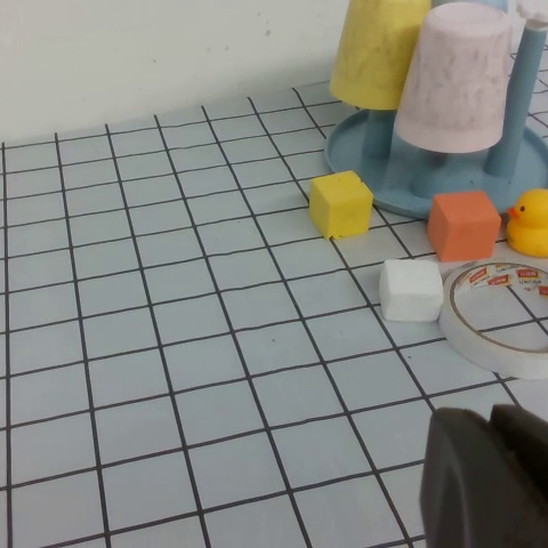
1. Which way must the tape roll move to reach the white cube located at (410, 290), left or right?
Left.
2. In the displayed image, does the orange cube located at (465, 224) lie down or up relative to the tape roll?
Up.
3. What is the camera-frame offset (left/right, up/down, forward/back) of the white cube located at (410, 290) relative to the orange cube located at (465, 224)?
4.8 cm left, 4.5 cm down, 3.9 cm back.
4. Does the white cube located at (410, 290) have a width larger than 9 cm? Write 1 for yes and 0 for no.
0
